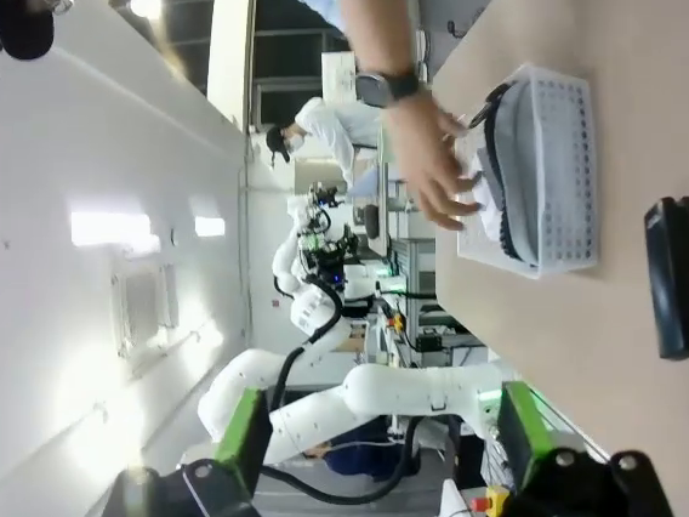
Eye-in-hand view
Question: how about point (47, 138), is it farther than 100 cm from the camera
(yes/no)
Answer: yes

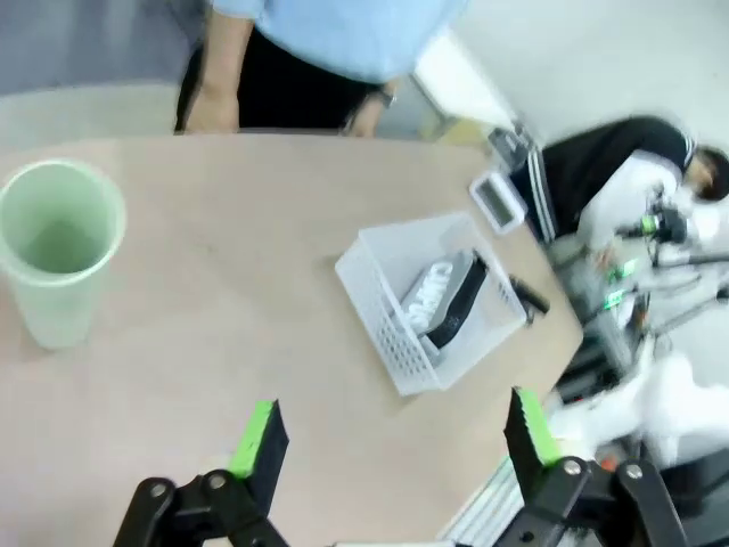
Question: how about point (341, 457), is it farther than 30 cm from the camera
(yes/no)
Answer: yes

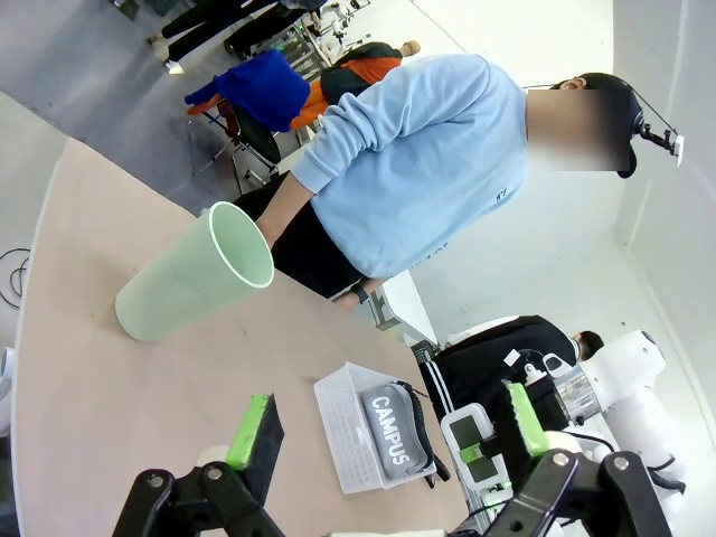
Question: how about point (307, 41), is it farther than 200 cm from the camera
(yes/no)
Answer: yes

